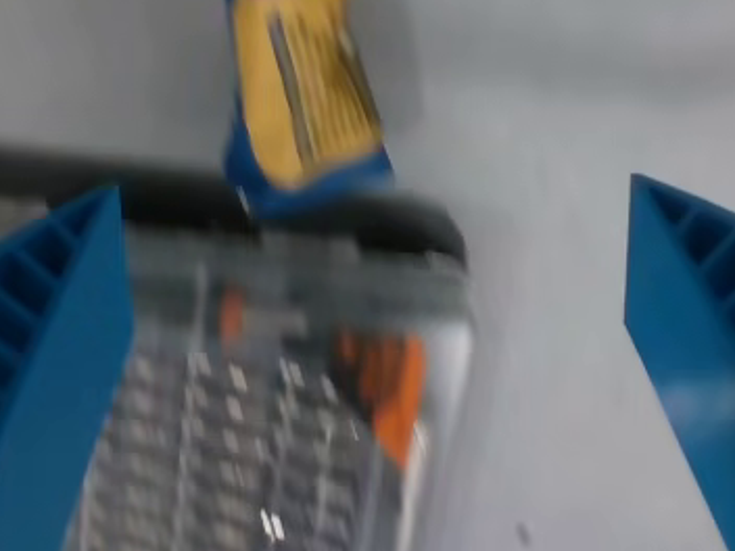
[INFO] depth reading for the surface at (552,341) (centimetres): 35.7
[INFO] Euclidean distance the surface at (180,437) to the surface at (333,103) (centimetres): 10.8
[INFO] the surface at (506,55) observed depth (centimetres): 32.0
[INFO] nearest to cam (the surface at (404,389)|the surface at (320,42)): surface at (320,42)
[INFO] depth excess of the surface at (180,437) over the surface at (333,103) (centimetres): 5.2
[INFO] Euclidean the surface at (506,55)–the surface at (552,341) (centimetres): 8.5
